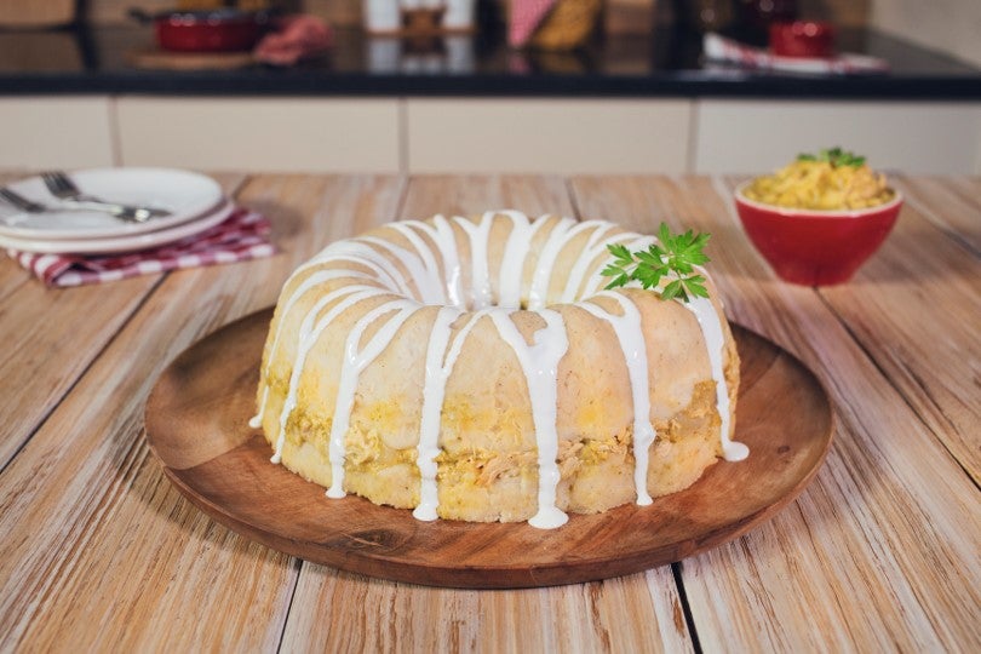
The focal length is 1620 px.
What is the direct line distance between the metal fork @ (93, 202) and the red ceramic bowl @ (815, 237)? -> 1.9 ft.
Give me the direct distance from the round wood platter @ (451, 546) to the red and white checkered napkin @ (160, 258). -> 1.6 ft.
What depth does the camera see the round wood platter at? -> 2.8 ft.
How far do you reckon the parsley sprig garnish @ (663, 264) is from the spot at pixel (958, 237)? -> 1.5 ft.
